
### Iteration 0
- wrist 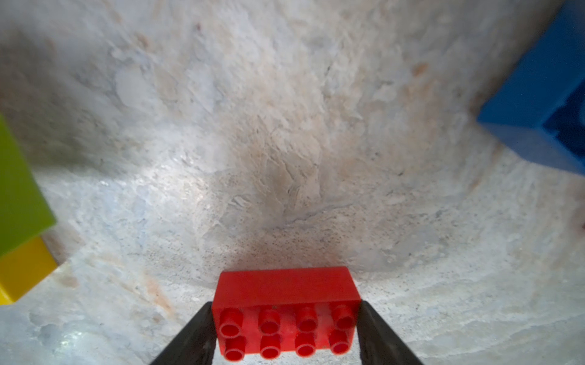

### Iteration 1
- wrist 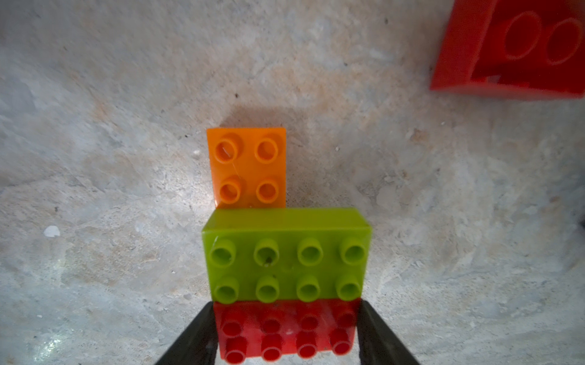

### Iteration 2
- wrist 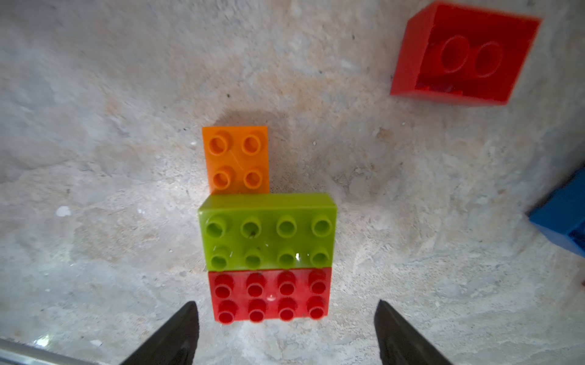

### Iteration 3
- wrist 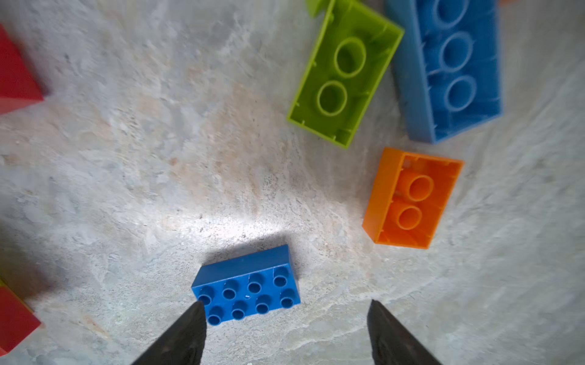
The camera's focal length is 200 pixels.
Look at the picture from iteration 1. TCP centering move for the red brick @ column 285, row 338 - right by 0.0 cm; down by 0.5 cm
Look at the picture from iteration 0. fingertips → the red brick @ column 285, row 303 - 1.2 cm
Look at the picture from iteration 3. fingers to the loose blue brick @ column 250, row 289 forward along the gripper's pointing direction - 2.4 cm
